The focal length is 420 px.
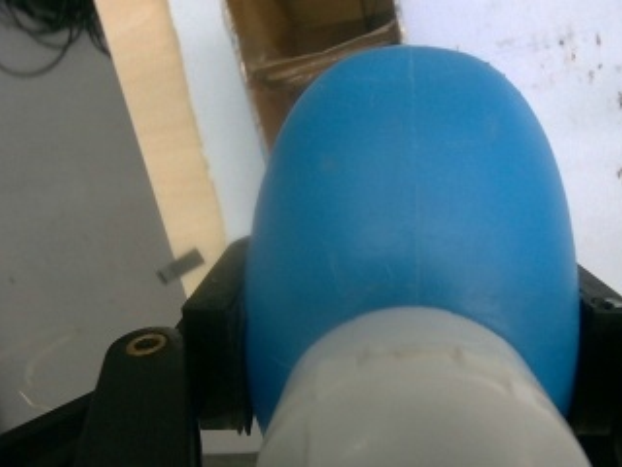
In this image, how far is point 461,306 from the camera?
65 millimetres

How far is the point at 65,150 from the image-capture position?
4.256ft

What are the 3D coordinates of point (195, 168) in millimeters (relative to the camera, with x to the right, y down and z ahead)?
(-131, -75, 496)

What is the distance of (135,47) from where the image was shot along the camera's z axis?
480 mm

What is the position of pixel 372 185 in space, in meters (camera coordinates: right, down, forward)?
(0.010, -0.008, 0.070)

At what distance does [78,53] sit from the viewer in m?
1.220

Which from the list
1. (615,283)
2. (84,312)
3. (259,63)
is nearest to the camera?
(259,63)

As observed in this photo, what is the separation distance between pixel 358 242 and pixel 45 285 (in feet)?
5.280

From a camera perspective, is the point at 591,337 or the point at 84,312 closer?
the point at 591,337

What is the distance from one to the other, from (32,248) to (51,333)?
29.3 cm

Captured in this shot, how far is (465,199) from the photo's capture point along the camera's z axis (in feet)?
0.223

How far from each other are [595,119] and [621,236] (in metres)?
0.120

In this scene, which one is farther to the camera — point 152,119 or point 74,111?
point 74,111

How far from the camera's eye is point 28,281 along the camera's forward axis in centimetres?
143.6

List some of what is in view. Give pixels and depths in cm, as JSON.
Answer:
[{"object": "box", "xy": [310, 39], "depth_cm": 41.3}]

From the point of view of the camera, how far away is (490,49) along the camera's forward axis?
38.4cm

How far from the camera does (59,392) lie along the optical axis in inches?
59.94
